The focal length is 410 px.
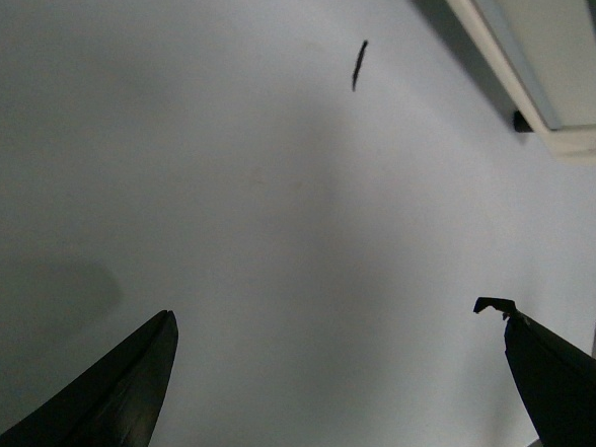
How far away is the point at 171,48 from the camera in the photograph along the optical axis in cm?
10.0

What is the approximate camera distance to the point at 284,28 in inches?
4.85

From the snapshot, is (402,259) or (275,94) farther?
(402,259)

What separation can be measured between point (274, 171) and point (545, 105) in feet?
0.487

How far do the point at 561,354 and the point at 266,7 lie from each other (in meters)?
0.115

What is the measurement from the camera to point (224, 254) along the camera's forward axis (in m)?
0.118

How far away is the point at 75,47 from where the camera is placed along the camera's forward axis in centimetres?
8.5

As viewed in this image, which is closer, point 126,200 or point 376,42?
point 126,200

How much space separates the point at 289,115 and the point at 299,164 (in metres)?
0.016

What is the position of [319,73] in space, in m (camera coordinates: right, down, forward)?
(0.007, -0.050, 0.136)

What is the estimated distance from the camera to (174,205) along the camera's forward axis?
0.345ft

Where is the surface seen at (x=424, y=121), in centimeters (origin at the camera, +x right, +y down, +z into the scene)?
(5.8, -4.7, 18.7)

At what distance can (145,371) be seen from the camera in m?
0.083

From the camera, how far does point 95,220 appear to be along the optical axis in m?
0.092

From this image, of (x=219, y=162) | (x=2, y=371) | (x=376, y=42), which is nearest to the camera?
(x=2, y=371)

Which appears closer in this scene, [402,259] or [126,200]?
[126,200]

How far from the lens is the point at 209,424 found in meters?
0.117

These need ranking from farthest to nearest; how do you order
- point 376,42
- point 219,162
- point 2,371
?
point 376,42, point 219,162, point 2,371

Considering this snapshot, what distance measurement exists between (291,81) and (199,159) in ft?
0.136

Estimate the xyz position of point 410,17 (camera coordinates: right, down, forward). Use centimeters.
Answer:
(4.6, -8.5, 16.7)

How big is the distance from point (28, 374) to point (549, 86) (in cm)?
21.4

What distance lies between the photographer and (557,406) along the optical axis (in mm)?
80

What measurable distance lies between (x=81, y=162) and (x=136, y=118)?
0.054 ft
